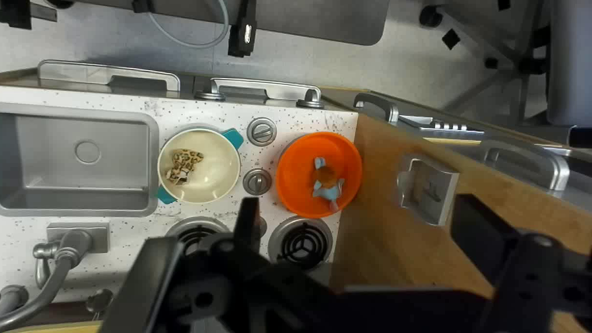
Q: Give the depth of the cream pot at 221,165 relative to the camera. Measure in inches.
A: I'd estimate 23.4 inches.
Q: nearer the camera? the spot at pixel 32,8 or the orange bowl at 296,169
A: The spot at pixel 32,8 is in front.
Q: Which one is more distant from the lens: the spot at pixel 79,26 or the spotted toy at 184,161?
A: The spot at pixel 79,26 sits farther back.
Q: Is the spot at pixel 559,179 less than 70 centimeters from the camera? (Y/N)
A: Y.
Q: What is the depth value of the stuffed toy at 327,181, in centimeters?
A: Looks like 65.1 centimeters.
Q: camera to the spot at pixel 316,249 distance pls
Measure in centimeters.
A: I'd estimate 72.3 centimeters.
